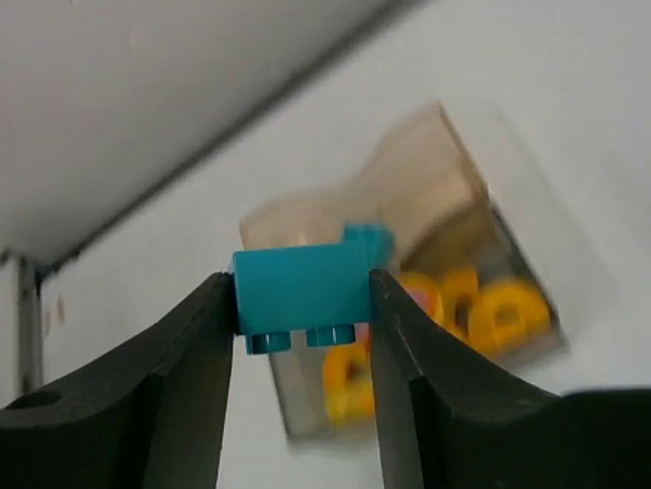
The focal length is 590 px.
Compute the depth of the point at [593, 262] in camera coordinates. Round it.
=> 14 inches
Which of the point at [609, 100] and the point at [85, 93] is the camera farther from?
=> the point at [85, 93]
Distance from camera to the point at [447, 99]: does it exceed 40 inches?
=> nope
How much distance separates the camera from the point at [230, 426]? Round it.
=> 17 inches
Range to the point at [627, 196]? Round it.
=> 14 inches
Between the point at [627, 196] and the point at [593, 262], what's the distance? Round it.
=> 2 inches
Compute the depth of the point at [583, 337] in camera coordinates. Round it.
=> 13 inches
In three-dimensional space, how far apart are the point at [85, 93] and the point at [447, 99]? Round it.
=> 14 inches
